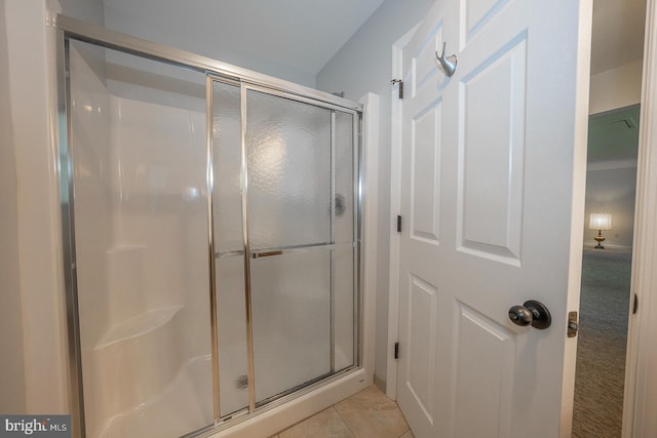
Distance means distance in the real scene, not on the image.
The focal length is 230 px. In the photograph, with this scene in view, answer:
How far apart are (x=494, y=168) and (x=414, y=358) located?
0.97 m

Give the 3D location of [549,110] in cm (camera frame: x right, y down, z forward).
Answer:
(53, -26, 54)

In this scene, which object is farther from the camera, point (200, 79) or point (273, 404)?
point (200, 79)

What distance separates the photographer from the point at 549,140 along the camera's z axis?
541 mm

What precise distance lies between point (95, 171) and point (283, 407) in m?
1.61

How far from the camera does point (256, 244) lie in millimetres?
1210

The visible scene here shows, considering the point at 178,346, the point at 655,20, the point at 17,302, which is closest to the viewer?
the point at 655,20

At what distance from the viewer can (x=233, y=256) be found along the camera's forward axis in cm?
117

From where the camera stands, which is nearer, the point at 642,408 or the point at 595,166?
the point at 642,408

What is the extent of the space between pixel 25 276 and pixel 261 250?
0.78m

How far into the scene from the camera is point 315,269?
1.47m

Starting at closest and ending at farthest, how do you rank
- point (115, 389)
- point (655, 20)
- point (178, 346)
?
point (655, 20) < point (115, 389) < point (178, 346)

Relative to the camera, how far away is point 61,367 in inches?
30.5

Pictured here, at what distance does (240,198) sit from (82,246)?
67cm

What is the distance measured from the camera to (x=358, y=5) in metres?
1.39

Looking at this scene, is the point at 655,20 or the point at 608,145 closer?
the point at 655,20

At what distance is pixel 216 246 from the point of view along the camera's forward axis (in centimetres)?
112

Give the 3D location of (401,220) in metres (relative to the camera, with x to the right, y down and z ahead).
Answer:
(0.41, 0.01, 1.26)

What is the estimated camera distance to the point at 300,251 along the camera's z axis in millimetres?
1359

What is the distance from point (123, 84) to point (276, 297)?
5.29 feet

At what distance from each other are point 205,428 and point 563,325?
146 cm

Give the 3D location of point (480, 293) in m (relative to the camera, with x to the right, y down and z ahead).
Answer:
(0.49, 0.24, 0.73)

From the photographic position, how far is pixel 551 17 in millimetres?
528
